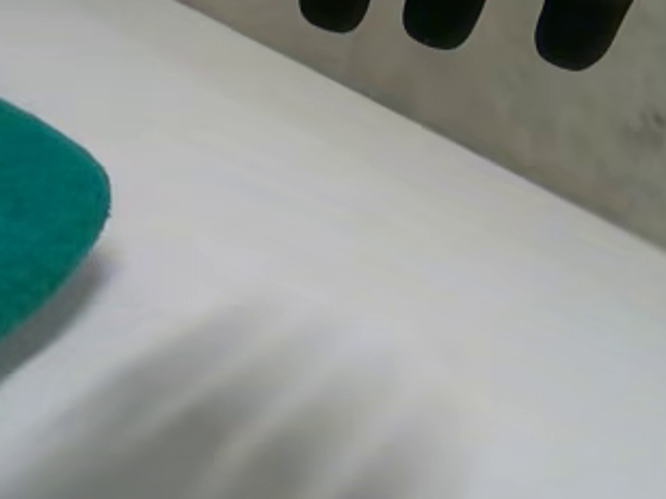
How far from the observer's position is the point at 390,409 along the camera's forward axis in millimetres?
291

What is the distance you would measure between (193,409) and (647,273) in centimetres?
39.8

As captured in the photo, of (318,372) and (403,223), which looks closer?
(318,372)

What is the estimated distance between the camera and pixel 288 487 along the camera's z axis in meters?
0.236

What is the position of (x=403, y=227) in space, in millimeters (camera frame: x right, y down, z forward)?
(35, -11, 449)

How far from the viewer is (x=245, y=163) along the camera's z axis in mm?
440

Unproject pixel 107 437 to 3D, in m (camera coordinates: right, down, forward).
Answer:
(-0.060, 0.050, 0.222)

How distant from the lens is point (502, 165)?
67.4 centimetres

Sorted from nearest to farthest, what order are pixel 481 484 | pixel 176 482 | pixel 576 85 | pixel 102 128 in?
pixel 176 482 → pixel 481 484 → pixel 102 128 → pixel 576 85

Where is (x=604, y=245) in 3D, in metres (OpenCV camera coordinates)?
(0.175, -0.003, 0.590)

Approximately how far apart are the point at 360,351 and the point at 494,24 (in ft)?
1.329

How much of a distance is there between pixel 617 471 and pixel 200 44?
1.438 ft

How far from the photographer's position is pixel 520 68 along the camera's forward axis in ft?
2.141

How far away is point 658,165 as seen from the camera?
0.633m

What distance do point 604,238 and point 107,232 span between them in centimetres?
38.9

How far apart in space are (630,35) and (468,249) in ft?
0.826

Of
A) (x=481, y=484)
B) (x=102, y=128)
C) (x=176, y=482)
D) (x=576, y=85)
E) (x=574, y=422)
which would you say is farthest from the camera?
(x=576, y=85)

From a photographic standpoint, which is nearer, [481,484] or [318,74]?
[481,484]

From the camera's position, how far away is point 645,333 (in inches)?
18.08

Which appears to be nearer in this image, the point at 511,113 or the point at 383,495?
the point at 383,495

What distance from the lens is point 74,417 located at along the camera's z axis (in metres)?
0.223

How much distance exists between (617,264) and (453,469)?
0.319m

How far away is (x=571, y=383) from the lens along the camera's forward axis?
1.205 ft
